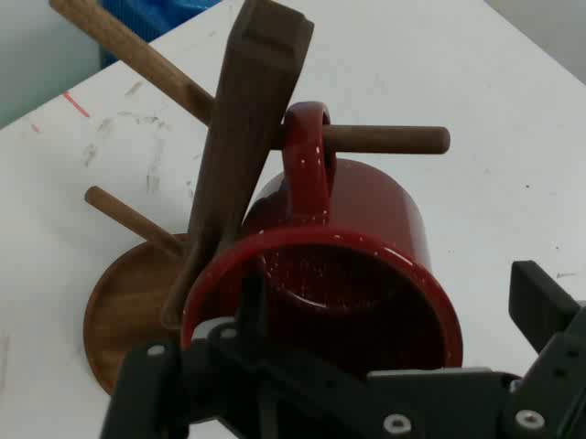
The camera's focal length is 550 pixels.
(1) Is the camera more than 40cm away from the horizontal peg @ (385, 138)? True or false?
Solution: False
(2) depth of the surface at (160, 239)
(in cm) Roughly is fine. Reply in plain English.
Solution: In this image, the depth of the surface at (160, 239) is roughly 30cm.
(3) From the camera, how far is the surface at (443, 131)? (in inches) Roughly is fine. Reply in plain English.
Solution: Seen from the camera, the surface at (443, 131) lies at a depth of 7in.
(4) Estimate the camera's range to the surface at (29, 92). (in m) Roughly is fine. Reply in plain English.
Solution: In camera coordinates, the surface at (29, 92) has a depth of 0.61m.
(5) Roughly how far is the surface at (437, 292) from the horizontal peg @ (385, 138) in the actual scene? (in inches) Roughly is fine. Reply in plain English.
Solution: Measured point to point, the surface at (437, 292) and the horizontal peg @ (385, 138) are 2in apart.
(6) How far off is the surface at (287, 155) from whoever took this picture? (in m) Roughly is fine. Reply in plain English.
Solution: The camera is separated from the surface at (287, 155) by 0.19m.
